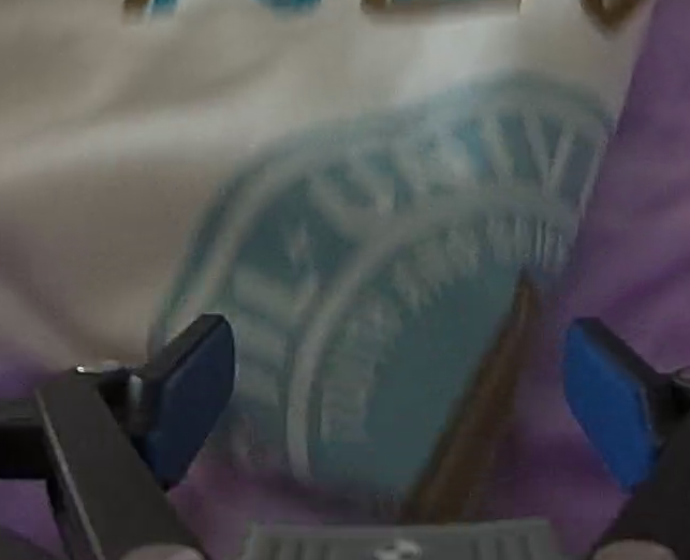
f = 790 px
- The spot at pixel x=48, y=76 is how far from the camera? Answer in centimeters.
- Approx. 22.5 centimeters
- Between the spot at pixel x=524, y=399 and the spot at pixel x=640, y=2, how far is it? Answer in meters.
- Approx. 0.121 meters
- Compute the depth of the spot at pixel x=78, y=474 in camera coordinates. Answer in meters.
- Approx. 0.075 meters
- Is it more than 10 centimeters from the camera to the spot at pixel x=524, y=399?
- Yes
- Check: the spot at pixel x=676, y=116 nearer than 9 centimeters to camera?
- No
